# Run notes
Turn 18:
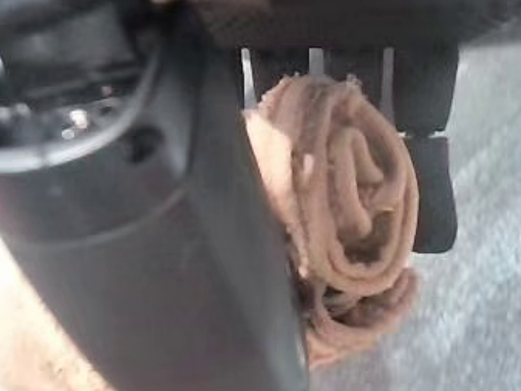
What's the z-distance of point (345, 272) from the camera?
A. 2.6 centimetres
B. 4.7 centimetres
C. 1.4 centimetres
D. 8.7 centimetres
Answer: D
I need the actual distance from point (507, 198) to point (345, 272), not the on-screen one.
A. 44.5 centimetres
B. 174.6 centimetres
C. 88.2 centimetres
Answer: A
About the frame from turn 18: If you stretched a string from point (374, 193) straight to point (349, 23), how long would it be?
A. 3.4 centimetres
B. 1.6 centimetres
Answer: A
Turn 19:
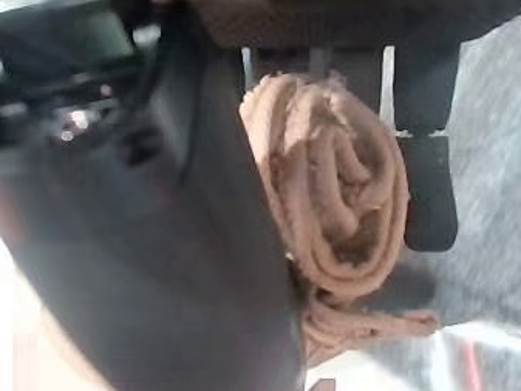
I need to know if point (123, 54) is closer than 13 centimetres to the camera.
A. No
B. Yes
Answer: B
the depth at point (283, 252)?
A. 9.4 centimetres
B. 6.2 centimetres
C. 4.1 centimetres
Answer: A
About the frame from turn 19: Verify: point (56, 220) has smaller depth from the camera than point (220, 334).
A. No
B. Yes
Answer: B
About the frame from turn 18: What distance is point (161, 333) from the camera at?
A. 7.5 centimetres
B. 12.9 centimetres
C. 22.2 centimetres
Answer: A
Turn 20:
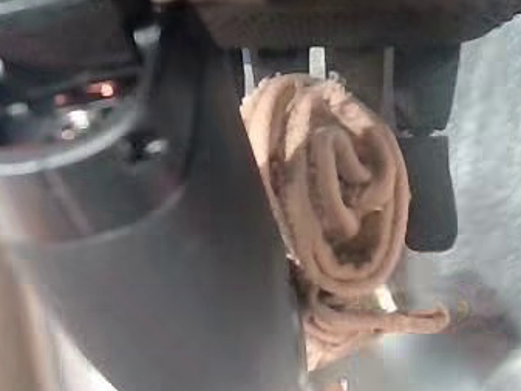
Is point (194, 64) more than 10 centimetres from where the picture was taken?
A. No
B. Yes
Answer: A
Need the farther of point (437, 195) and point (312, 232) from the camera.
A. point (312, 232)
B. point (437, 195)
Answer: B
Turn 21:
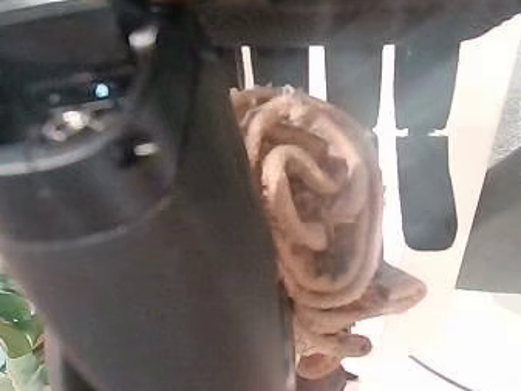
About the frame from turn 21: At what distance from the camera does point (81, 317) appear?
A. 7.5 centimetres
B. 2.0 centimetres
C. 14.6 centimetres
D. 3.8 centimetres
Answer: A
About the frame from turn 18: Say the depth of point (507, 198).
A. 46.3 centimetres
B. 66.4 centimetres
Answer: A
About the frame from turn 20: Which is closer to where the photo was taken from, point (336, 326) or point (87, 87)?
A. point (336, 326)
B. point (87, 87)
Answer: B
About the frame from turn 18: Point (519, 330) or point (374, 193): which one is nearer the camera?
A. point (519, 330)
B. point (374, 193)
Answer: B
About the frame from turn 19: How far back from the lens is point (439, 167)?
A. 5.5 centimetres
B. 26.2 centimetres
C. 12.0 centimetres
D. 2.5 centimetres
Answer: C
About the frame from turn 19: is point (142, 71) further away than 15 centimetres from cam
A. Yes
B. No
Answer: B
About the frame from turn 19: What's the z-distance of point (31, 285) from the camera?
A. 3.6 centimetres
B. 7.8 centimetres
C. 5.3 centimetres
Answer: B
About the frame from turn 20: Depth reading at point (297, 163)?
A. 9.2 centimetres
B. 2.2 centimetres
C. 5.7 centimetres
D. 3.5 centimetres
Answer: A
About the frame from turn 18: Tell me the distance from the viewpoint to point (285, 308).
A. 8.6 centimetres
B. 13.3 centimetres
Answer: A
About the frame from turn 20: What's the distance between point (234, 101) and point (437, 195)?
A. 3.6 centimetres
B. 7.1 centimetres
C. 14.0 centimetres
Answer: B
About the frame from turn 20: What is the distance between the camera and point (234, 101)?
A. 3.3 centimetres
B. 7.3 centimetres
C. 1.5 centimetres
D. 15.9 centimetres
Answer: B
